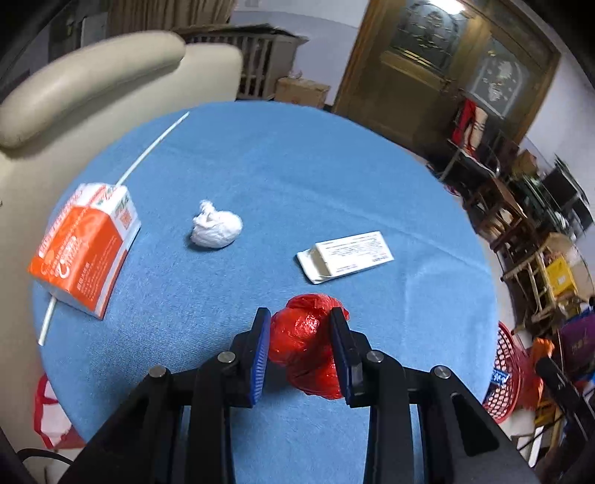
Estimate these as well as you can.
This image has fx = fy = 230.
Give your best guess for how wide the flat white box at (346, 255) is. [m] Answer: Best guess: 0.044 meters.
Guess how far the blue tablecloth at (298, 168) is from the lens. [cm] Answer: I'd estimate 36.8 centimeters.
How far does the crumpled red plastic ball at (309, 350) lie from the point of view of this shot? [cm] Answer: Somewhere near 11.0 centimeters.
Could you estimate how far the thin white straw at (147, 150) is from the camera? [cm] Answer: Around 32.1 centimeters.
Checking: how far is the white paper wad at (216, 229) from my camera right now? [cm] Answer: I'd estimate 22.8 centimeters.
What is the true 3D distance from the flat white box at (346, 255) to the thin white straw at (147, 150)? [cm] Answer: Somewhere around 38.5 centimeters.
